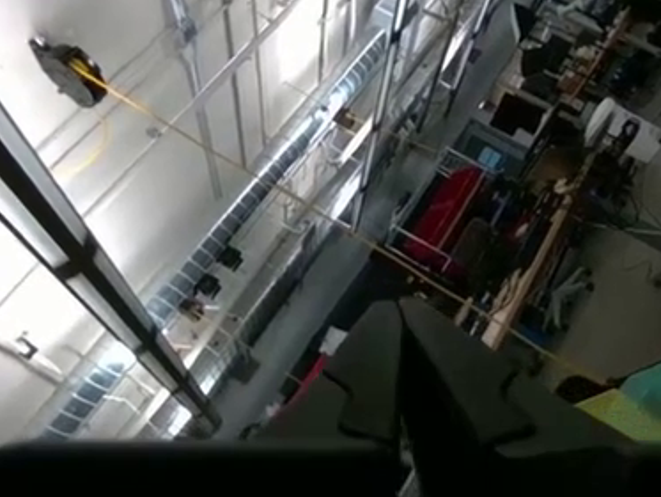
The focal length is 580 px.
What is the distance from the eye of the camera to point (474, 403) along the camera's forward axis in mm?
67

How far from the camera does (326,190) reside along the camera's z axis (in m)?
5.543

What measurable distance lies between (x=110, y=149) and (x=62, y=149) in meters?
0.379

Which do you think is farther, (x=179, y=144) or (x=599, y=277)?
(x=599, y=277)

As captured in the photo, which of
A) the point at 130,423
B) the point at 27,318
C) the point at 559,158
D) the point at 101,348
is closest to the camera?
the point at 559,158

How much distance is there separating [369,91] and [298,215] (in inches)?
54.19

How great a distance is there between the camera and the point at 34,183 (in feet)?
6.123

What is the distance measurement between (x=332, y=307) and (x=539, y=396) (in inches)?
208.61

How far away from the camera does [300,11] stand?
4.361m

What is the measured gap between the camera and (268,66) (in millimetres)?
4371

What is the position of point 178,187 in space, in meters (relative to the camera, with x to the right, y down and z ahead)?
(-1.104, -0.446, 4.182)

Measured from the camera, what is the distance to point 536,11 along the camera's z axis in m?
4.888

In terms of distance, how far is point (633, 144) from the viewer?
3286 millimetres

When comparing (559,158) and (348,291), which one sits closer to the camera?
(559,158)

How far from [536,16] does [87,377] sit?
4.594 m

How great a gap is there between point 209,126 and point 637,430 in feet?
12.764

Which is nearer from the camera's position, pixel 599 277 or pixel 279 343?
pixel 599 277

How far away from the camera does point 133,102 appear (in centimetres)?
320.6

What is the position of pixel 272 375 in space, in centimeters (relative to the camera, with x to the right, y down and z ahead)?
(-53.1, 115.1, 531.4)

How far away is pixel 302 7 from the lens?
4.370 metres

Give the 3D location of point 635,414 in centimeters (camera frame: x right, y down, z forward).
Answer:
(29.0, 15.7, 54.6)

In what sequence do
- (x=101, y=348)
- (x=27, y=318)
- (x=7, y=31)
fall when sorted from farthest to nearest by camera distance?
(x=101, y=348) > (x=27, y=318) > (x=7, y=31)

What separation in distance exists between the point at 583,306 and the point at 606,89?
1.906 meters
